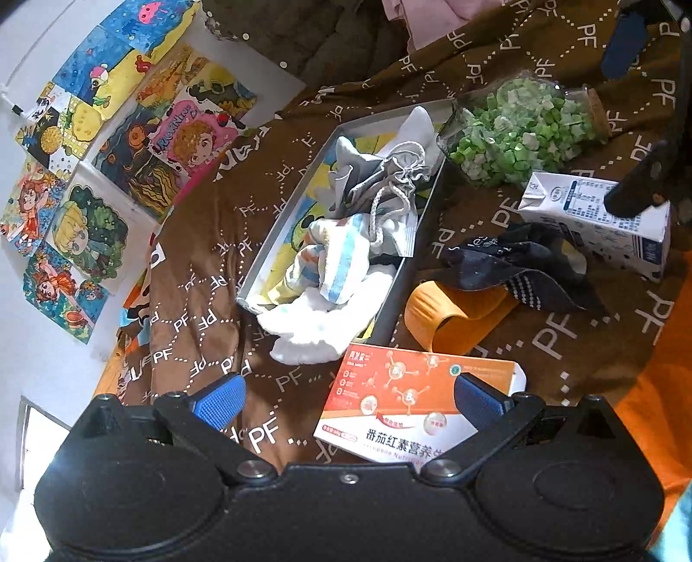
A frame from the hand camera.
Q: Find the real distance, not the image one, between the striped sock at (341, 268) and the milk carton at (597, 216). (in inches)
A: 8.5
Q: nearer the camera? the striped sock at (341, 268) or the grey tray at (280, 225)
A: striped sock
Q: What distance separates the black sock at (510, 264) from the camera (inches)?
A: 7.8
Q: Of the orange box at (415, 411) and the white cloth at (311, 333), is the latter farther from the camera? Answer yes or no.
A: Yes.
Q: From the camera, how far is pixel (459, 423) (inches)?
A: 6.3
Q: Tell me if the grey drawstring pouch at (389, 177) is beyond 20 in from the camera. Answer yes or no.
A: No.
